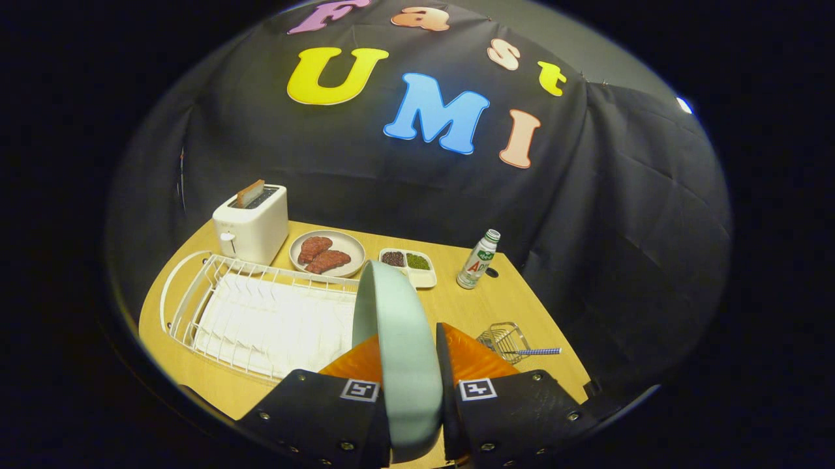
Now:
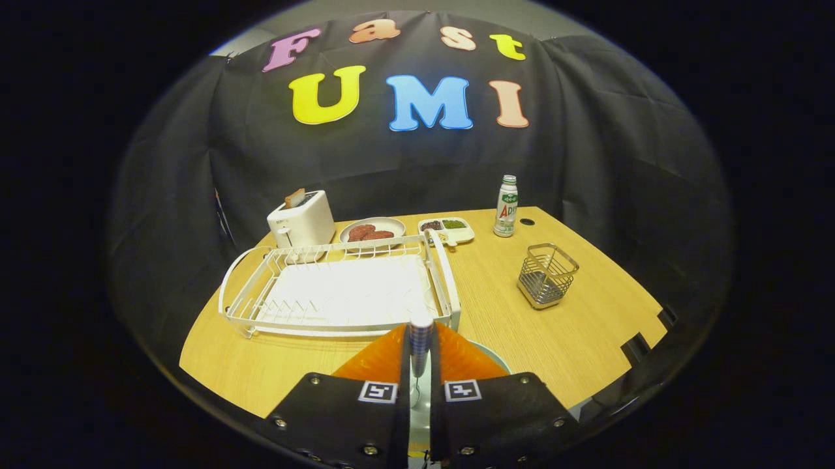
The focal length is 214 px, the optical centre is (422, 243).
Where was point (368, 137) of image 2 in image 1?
[357, 135]
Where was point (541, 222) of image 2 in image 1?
[504, 275]
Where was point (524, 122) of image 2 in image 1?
[526, 163]
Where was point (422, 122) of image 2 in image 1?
[421, 133]
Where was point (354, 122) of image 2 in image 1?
[348, 113]
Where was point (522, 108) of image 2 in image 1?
[531, 148]
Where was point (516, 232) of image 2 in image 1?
[478, 284]
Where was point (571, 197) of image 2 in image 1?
[539, 250]
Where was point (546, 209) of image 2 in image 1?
[512, 257]
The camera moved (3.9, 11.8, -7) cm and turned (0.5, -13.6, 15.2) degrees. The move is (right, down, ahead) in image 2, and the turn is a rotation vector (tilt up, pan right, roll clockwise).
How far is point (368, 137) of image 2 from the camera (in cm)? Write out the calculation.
Match in image 1: (357, 135)
Lens distortion: too large to triangulate
Estimated depth ≈ 70.2 cm
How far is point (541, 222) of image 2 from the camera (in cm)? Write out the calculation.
Match in image 1: (504, 275)
Lens distortion: too large to triangulate
Estimated depth ≈ 70.8 cm
